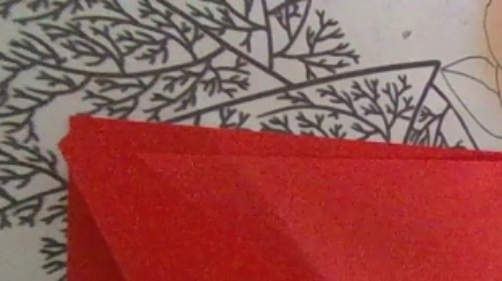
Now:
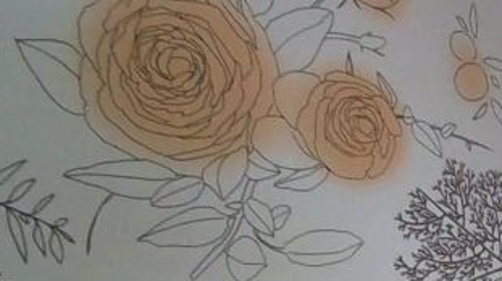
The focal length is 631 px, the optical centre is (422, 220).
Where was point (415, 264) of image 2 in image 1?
[5, 76]
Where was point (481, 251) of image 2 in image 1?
[217, 51]
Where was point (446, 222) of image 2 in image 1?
out of view
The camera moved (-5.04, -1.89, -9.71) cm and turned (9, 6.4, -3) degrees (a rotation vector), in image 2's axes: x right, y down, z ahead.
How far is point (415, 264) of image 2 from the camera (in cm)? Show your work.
Same point in image 1: (5, 76)
Lens distortion: too large to triangulate
Depth: about 16.1 cm
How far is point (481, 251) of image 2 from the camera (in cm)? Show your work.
Same point in image 1: (217, 51)
Lens distortion: small
With the camera's turn undone = (217, 51) rotated by (-9, -6.4, 3) degrees = (150, 137)
Parallax in x = 150 - 481 = -331 px
Pixels from centre = 150 - 422 = -272 px
Depth = (focal length * move right - pixels from centre * move ahead) / parallax = (631 * (-5.04) - (-272) * (-9.71)) / (-331) = (-3180.24 - 2641.12) / (-331) = -5821.36 / (-331) = 17.6 cm
